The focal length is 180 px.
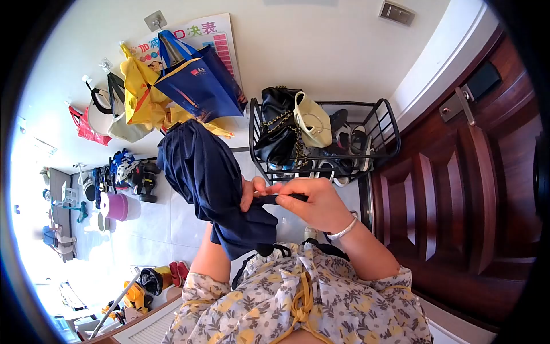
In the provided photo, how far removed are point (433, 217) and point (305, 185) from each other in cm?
76.6

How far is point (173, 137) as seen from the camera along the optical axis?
16.4 cm

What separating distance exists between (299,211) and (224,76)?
0.527 metres

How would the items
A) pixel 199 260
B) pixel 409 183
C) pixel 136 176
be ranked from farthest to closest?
1. pixel 136 176
2. pixel 409 183
3. pixel 199 260

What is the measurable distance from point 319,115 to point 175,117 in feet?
2.216

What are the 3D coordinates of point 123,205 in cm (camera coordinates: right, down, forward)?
(-177.8, 33.0, 139.0)

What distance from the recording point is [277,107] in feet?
2.012

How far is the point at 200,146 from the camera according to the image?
0.159m

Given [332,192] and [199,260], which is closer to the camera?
[332,192]

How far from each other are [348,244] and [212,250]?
9.55 inches

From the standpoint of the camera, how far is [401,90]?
59.8 centimetres

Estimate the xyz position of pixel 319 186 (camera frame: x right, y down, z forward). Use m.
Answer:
(0.056, 0.014, 0.245)

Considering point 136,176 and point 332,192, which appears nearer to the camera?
point 332,192

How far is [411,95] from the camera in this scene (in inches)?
20.65

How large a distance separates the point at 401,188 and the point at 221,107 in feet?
3.499

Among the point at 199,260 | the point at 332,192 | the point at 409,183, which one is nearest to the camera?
the point at 332,192

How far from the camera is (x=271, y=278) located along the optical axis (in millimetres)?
260

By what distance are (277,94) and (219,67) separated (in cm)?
23.7

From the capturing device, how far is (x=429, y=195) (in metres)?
0.600

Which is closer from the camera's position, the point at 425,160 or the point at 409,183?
the point at 425,160

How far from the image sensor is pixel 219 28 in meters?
0.356

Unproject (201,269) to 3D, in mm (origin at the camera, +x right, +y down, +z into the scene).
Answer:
(-151, 178, 281)

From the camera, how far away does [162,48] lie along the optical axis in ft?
1.172
